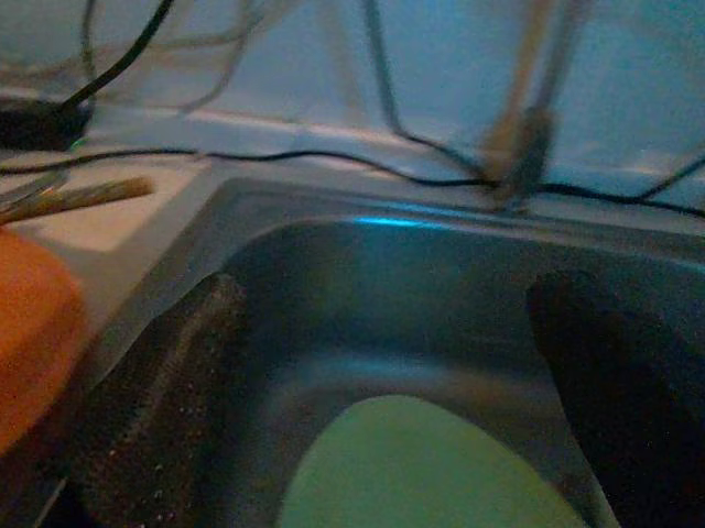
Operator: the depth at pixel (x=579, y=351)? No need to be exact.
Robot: 8 centimetres
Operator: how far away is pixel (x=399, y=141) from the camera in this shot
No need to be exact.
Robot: 43 centimetres
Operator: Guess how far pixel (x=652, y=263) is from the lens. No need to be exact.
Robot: 38 centimetres
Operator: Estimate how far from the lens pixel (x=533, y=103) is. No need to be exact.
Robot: 38 centimetres
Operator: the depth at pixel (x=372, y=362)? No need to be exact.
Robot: 42 centimetres
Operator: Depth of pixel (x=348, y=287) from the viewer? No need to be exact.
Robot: 39 centimetres
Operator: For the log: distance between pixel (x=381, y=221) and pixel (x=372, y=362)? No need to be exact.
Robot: 14 centimetres
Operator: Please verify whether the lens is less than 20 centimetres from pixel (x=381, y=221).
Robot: no
